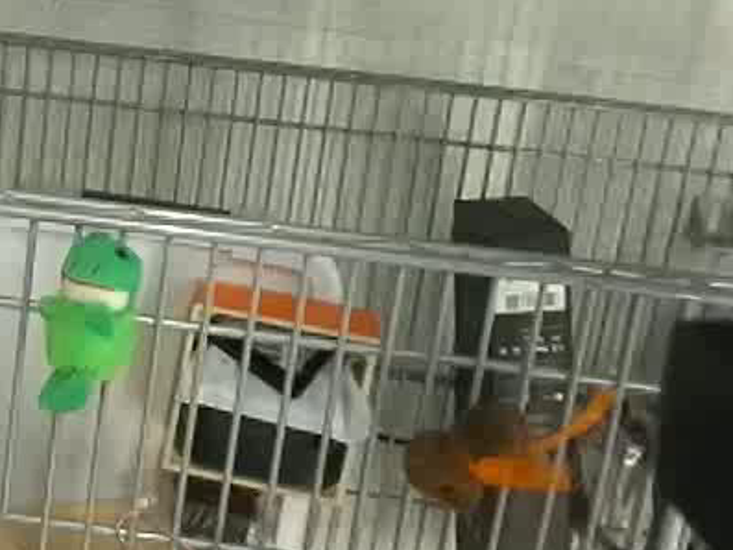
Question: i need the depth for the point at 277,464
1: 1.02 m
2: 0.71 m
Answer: 1

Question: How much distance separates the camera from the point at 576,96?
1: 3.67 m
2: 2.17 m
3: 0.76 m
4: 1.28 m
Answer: 4

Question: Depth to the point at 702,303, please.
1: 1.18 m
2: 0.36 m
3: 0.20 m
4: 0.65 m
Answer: 4

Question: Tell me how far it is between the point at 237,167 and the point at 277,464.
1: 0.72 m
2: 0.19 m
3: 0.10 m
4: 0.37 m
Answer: 4

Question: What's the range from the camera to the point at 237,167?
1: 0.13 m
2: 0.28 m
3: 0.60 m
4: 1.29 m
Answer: 4

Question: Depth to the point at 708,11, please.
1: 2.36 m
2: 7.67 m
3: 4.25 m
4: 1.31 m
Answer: 4

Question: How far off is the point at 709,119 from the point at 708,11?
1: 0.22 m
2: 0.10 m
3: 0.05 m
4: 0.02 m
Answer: 2

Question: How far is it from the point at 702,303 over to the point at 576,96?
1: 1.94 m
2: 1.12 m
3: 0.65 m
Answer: 3

